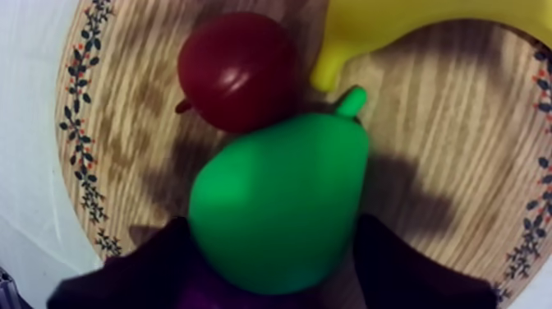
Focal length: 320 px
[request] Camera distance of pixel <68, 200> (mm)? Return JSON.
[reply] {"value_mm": 197}
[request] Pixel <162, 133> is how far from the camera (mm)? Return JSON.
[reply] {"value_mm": 162}
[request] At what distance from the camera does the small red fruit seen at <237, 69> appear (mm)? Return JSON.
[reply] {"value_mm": 107}
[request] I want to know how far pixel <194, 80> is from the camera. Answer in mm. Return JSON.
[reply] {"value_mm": 110}
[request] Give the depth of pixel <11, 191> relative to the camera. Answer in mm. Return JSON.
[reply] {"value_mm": 212}
